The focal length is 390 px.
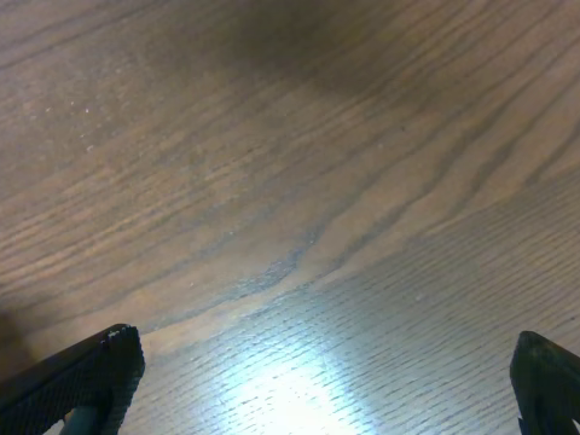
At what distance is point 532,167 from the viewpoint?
222mm

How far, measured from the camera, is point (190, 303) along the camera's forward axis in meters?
0.24

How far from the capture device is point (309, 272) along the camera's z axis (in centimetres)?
23.5

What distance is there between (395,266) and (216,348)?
0.12 metres

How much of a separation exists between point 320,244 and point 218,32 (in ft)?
0.45

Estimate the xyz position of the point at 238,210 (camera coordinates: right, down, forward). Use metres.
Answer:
(-0.030, -0.004, 0.235)

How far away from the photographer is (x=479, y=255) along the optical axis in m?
0.23

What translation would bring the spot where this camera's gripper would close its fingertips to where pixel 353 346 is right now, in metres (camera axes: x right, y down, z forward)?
(0.031, 0.044, 0.142)

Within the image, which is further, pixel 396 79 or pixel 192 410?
pixel 192 410

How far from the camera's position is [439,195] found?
226mm

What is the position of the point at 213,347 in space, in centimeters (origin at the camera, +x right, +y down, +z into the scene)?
(-4.6, 7.9, 24.2)

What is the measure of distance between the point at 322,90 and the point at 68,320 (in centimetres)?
20.5

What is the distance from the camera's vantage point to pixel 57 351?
0.815 feet

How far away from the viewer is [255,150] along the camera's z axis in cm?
23.1

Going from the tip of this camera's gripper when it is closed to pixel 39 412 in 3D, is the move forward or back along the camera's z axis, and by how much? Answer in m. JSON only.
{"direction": "back", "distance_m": 0.026}

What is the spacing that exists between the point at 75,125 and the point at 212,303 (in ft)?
0.43

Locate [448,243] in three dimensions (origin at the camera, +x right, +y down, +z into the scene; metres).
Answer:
(0.096, 0.016, 0.228)

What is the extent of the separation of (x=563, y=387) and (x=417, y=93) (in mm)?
186

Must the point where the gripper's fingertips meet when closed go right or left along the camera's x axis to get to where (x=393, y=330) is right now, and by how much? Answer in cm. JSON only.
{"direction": "right", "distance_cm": 5.6}

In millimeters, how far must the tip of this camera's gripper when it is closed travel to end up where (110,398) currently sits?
47

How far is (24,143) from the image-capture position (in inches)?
9.41

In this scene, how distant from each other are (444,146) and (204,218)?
147 mm

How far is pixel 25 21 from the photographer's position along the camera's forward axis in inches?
9.18

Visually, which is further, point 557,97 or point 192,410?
point 192,410
